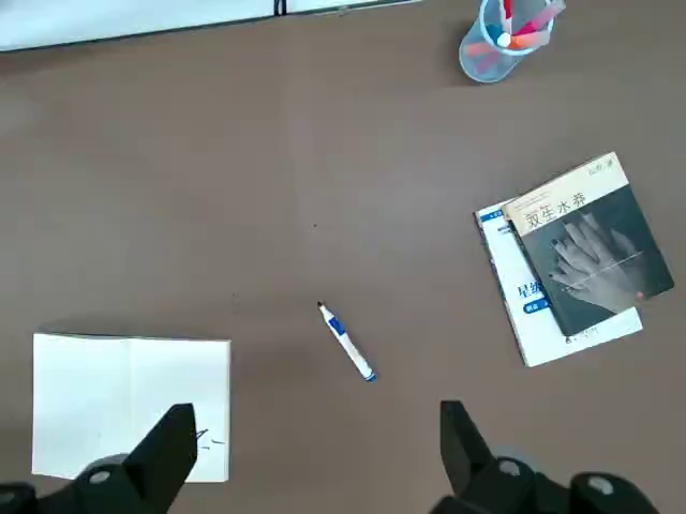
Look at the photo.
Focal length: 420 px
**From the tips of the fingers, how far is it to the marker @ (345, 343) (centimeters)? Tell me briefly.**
About 44.7 centimeters straight-line.

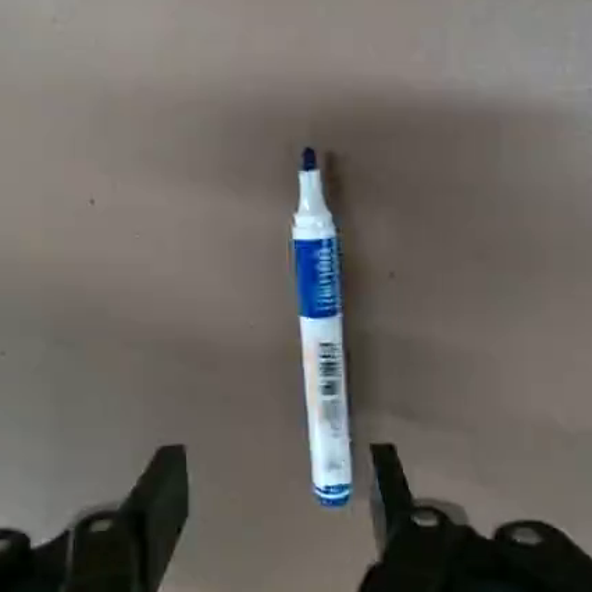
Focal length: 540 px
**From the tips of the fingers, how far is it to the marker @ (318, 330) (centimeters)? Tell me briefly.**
About 5.1 centimeters straight-line.

